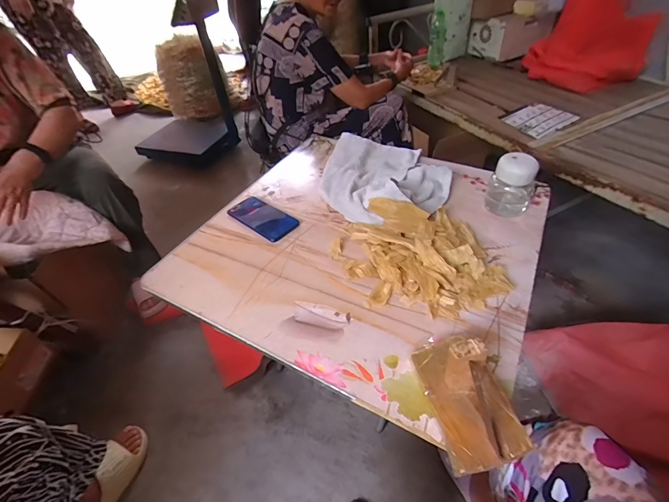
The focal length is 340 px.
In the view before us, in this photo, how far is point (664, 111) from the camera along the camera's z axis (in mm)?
809

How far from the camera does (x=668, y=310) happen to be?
0.914 m

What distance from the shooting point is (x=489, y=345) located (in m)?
0.474

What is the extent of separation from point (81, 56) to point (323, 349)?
239.5 cm

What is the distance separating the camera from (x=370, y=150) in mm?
836

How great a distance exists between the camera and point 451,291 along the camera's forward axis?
0.524m

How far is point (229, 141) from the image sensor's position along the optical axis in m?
1.682

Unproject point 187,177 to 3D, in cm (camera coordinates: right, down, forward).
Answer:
(-73.7, -36.7, 171.2)

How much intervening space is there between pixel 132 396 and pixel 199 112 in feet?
5.421

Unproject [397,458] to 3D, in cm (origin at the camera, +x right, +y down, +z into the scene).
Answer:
(14.5, 47.6, 78.5)

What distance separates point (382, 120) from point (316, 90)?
0.772 feet

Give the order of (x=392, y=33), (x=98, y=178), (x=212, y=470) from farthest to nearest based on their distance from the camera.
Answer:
(x=392, y=33) → (x=98, y=178) → (x=212, y=470)

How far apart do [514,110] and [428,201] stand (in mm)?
630

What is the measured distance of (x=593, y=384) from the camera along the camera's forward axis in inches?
25.38

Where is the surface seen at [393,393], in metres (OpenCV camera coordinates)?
(0.074, 0.180, 0.433)

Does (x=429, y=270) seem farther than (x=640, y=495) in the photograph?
Yes

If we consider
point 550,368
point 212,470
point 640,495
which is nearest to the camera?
point 640,495

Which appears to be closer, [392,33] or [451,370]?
[451,370]

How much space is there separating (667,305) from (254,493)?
3.761 feet

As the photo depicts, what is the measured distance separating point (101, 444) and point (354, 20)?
2396 millimetres

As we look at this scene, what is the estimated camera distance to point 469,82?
1.277 m

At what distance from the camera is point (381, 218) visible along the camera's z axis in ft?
2.043

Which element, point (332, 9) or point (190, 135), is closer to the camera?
point (332, 9)
